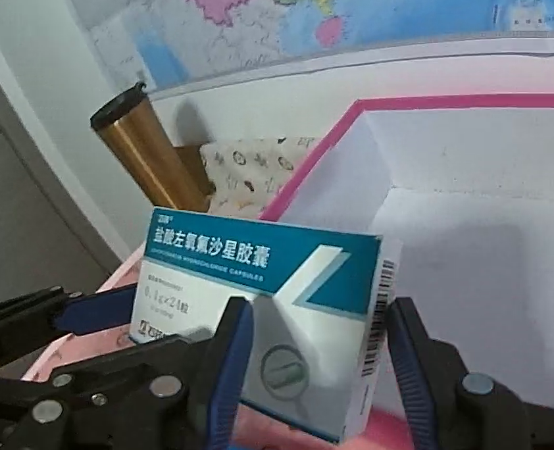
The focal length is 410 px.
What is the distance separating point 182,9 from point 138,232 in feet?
3.113

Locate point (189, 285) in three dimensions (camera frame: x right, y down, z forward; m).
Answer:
(-0.035, 0.024, 0.157)

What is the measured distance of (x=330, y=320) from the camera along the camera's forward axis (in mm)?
117

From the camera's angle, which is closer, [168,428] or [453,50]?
[168,428]

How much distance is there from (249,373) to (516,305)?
213mm

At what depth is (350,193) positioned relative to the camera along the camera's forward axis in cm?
35.1

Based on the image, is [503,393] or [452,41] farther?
[452,41]

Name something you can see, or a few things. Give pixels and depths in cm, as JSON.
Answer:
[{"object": "medicine box", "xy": [294, 308], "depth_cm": 12.5}, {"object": "pink carton", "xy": [531, 100], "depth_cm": 23.9}, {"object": "gold thermos", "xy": [149, 149], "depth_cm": 48.4}]

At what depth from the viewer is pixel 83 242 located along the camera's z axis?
1411 mm

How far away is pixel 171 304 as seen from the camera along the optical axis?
6.37 inches

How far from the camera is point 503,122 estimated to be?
10.52 inches

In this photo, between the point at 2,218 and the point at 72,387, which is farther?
the point at 2,218

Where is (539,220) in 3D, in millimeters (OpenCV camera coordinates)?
(214, -2, 282)

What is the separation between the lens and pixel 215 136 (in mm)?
601

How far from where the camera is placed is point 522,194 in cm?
30.4

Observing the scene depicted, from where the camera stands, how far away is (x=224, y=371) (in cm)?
8.6

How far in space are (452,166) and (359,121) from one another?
0.304 feet

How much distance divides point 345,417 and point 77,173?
1387 millimetres
